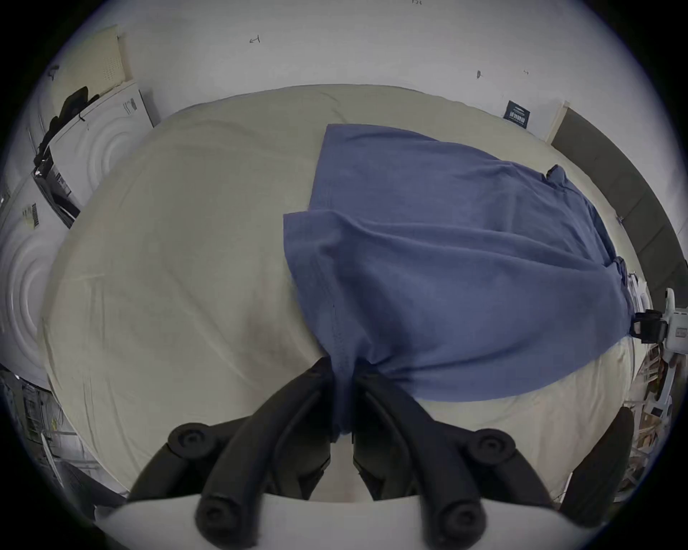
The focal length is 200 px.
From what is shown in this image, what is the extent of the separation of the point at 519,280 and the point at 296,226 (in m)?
0.203

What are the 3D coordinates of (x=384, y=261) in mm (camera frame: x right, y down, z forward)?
(30, -10, 149)

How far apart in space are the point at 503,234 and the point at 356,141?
20.4 centimetres

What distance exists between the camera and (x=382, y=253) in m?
0.152

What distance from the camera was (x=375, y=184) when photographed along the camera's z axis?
18.9cm

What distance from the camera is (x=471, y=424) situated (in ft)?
0.313

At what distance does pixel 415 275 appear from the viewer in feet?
0.479

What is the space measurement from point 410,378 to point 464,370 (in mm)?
41

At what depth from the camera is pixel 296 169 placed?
0.200 metres

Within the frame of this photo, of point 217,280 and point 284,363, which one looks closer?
point 284,363

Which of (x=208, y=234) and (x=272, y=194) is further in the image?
(x=272, y=194)

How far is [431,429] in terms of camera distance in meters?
0.050

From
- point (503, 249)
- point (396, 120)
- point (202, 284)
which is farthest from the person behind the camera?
point (396, 120)

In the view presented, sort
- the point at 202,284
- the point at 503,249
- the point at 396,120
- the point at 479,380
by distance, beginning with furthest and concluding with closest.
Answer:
the point at 396,120 > the point at 503,249 > the point at 202,284 > the point at 479,380

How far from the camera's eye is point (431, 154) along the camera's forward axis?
8.52 inches

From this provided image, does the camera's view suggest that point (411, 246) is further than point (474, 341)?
Yes

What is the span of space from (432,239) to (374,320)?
8.8 centimetres

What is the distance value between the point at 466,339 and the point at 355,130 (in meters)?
0.274

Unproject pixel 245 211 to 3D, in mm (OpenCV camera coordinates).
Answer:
(-93, -61, 170)

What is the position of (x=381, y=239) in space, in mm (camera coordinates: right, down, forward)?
(29, -28, 153)

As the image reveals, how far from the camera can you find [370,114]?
0.310 meters

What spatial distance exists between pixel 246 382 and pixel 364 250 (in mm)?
123

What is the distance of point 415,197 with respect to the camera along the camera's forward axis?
0.599 ft
